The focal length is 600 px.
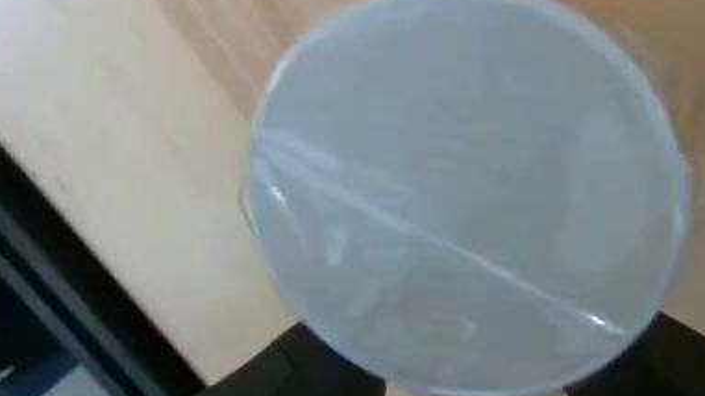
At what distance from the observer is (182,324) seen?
15.2 centimetres

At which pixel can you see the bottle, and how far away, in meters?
[465,187], 0.056 meters

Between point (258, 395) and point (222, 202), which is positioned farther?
point (222, 202)

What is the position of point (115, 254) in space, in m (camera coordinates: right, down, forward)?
(-0.056, 0.013, 0.151)

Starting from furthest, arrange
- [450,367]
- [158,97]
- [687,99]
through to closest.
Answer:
[158,97] → [687,99] → [450,367]

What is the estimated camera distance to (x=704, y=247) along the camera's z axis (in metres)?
0.10

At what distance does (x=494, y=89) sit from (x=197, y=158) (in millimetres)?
94

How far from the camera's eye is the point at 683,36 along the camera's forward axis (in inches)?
3.57

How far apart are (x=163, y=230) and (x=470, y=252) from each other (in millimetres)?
104

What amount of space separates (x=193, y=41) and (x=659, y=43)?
89 mm

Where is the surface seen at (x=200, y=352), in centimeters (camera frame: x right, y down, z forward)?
(-3.6, 3.8, 15.3)

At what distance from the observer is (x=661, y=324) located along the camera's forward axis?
0.07 metres

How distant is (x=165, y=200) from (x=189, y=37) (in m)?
0.04

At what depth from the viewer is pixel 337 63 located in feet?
0.19

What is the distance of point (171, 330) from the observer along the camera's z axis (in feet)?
0.51

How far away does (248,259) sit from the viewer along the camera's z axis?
13.8 centimetres

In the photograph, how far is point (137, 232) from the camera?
0.15 metres
